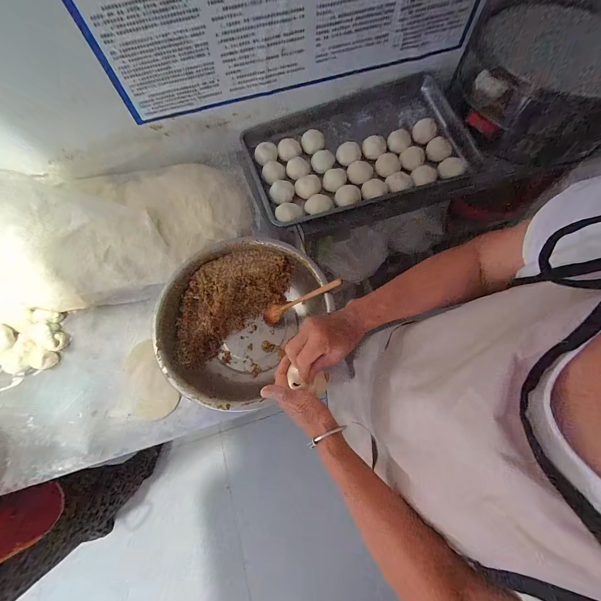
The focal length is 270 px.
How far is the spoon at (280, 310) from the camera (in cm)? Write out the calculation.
Opposite edges: (266, 323), (339, 279)
True size across the view ≈ 20.0 cm
Apparent size = √((339 - 266)² + (323 - 279)²) = 85 px
Distance from the camera = focal length · true size / apparent size = 270 · 20.0 / 85 = 63.5 cm
